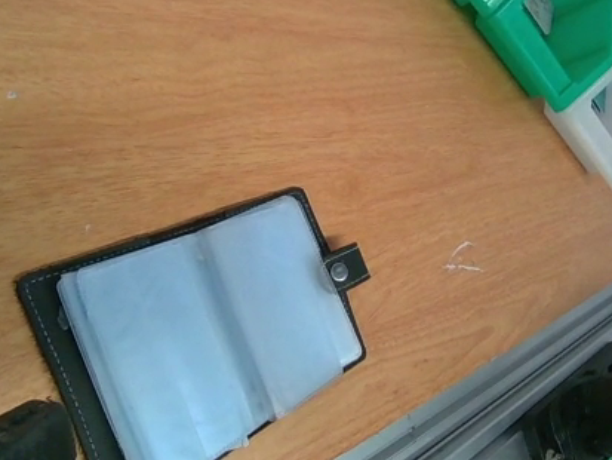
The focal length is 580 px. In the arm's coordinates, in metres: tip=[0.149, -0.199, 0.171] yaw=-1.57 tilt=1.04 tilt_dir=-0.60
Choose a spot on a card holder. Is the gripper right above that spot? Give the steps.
Card holder: pixel (230, 253)
Spot straight below the gripper: (24, 431)
Error right in the image ≈ 0.073 m
Error up in the image ≈ 0.082 m
Image right, in the arm's axes = (cos(yaw), sin(yaw)) = (cos(-1.57), sin(-1.57)) = (0.001, -1.000)
Image up, in the arm's axes = (-sin(yaw), cos(yaw)) = (1.000, 0.001)
Move = error right × image right + error up × image up = 0.073 × (0.001, -1.000) + 0.082 × (1.000, 0.001) = (0.082, -0.073) m
Target = tip + move = (0.149, -0.199) + (0.082, -0.073) = (0.231, -0.272) m
Distance to move = √(0.082² + (-0.073)²) = 0.110 m
Lined up (within 0.02 m)? 0.110 ≥ 0.02, so no
